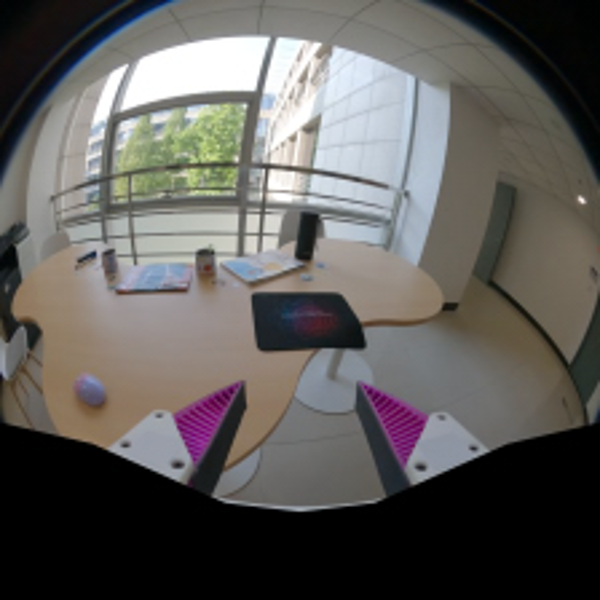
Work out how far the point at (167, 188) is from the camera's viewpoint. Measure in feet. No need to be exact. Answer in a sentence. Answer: It's roughly 6 feet from the lens.
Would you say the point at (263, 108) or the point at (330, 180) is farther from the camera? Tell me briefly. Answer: Looks like the point at (330, 180).
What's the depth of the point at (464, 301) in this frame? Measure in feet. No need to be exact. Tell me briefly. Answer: Somewhere near 9 feet.
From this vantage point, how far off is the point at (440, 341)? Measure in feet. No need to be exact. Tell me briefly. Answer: Close to 6 feet.
